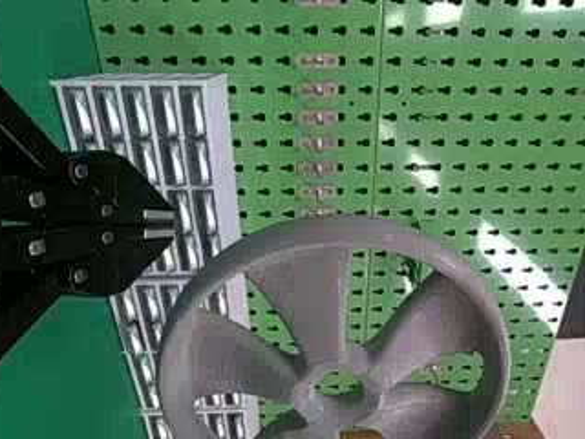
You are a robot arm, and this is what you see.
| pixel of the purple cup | no purple cup visible |
